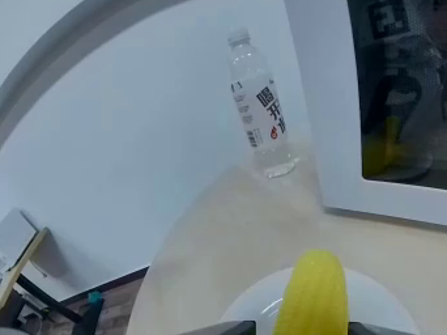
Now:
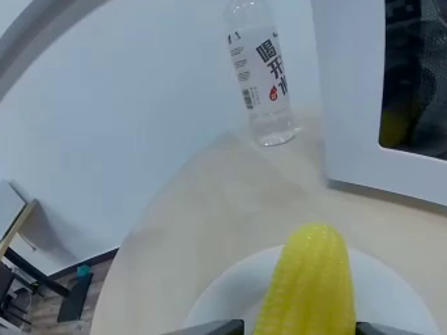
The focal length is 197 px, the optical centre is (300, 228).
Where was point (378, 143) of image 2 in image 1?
[361, 176]
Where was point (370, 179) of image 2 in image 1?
[360, 206]
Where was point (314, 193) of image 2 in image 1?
[314, 219]
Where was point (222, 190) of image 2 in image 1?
[234, 221]
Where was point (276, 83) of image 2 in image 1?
[275, 123]
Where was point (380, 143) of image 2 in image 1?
[364, 176]
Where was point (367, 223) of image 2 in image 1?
[361, 243]
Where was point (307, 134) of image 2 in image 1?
[306, 164]
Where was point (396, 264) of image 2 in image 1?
[386, 277]
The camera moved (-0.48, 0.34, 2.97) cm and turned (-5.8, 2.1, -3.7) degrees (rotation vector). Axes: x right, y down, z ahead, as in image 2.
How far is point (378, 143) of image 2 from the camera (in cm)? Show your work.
Same point in image 1: (361, 176)
Lens distortion: too large to triangulate
Estimated depth ≈ 13.4 cm
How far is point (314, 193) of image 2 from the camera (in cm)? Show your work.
Same point in image 1: (314, 219)
Lens distortion: small
Corrected for the turn = (314, 219) rotated by (5.8, -2.1, 3.7) degrees = (308, 200)
Disparity in y = 200 − 193 = 7 px, too small to triangulate
Estimated depth ≈ 19.5 cm
